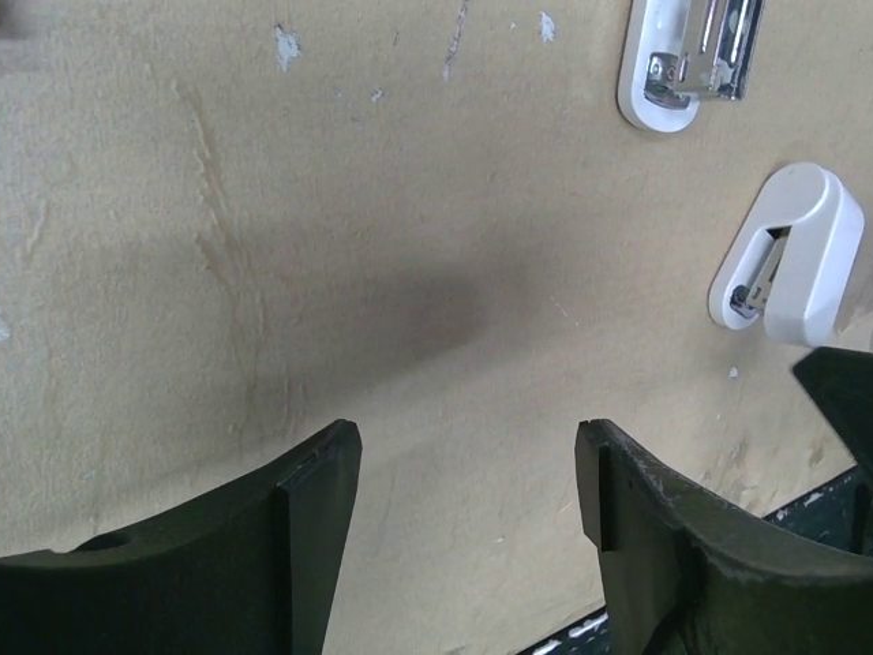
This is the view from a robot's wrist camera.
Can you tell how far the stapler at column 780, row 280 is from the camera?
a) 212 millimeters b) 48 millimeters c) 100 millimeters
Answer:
a
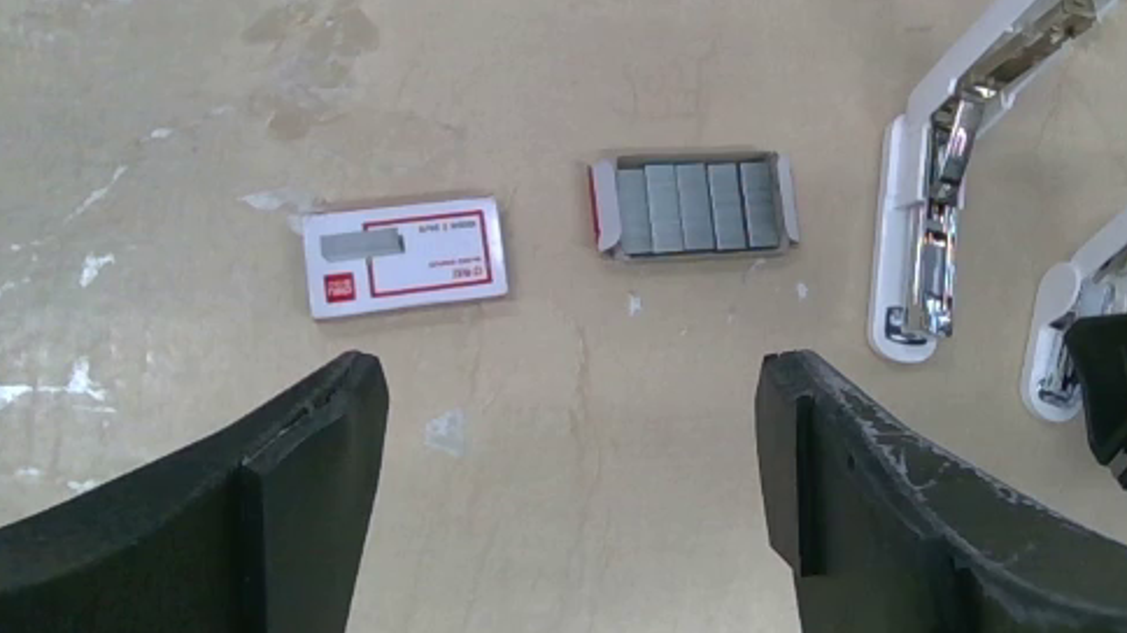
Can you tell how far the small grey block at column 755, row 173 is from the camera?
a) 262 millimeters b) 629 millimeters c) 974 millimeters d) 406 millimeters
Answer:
d
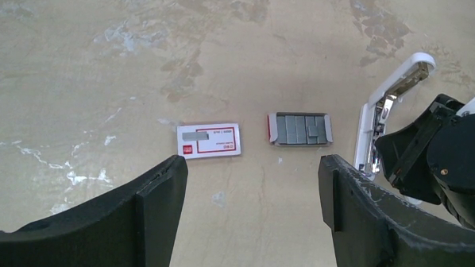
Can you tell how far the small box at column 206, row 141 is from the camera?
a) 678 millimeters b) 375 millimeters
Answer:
b
